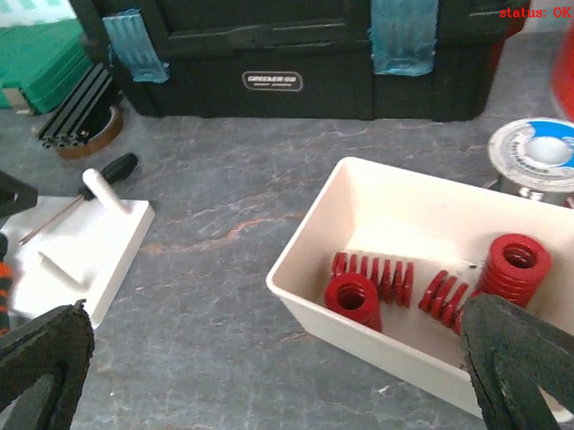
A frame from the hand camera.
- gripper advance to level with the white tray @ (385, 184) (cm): 16.6
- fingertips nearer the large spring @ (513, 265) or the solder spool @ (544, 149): large spring
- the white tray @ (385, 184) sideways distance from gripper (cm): 7.9 to the right
